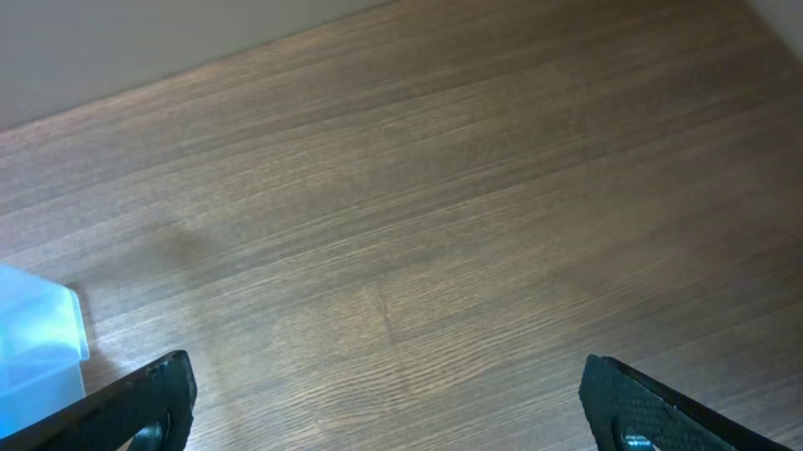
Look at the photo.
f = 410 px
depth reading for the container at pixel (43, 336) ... 30.8 centimeters.
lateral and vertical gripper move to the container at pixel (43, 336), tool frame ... 27.2 centimeters to the left, 13.5 centimeters down.
